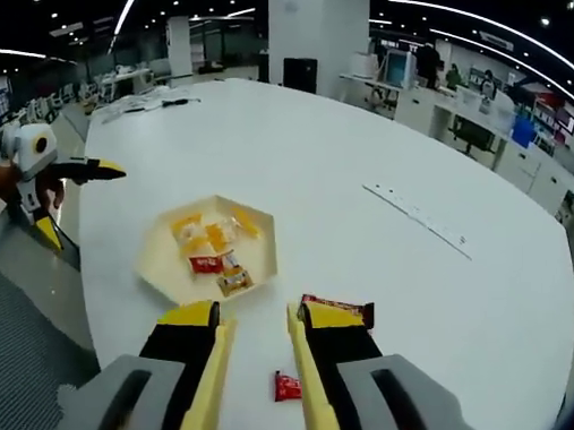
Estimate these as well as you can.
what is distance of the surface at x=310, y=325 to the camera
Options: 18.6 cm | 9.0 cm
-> 9.0 cm
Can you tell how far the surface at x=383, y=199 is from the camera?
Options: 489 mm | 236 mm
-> 489 mm
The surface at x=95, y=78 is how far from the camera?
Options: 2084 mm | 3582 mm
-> 3582 mm
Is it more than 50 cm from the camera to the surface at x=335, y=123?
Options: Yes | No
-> Yes
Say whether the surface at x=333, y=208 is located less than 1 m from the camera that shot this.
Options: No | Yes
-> Yes
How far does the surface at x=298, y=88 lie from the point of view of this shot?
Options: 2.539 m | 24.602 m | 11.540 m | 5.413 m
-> 2.539 m
